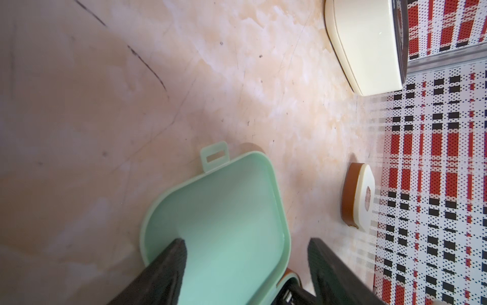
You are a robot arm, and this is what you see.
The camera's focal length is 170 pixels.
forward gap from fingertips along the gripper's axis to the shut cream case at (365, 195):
17.8 cm.
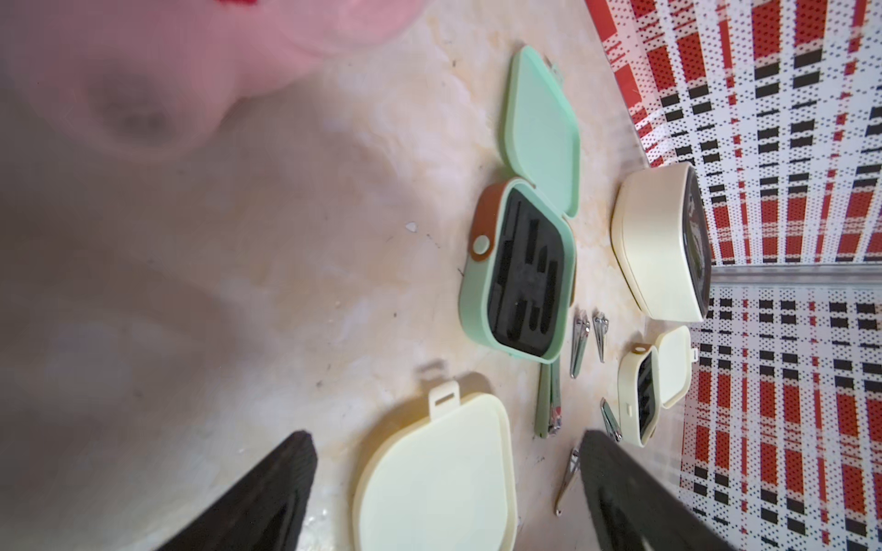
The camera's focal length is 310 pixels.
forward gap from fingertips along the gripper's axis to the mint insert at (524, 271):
13.7 cm.
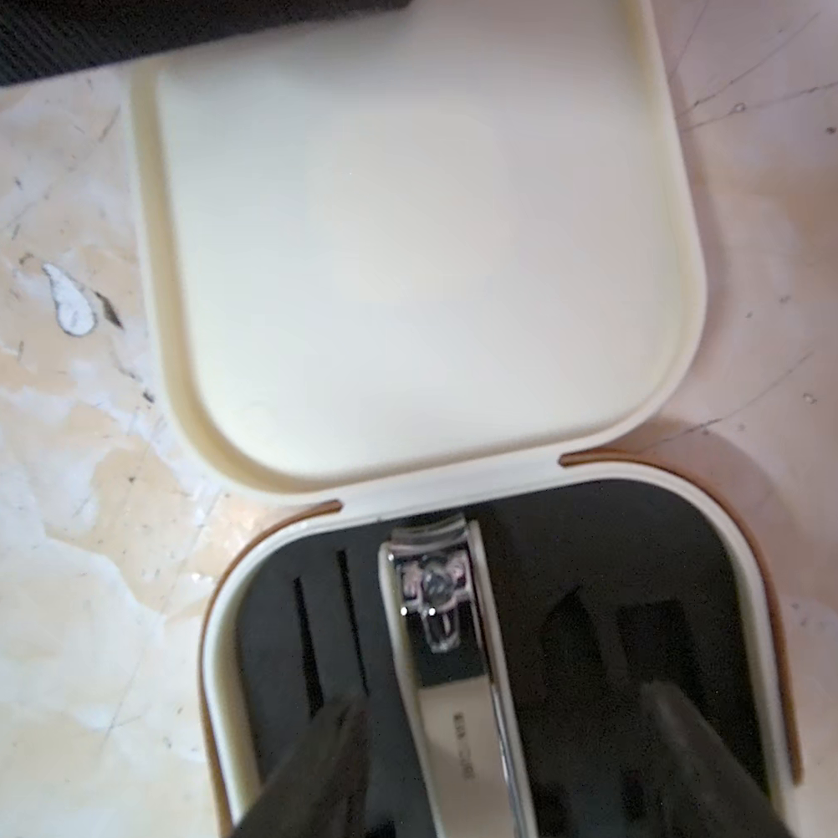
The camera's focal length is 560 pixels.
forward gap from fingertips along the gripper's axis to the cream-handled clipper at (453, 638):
2.0 cm.
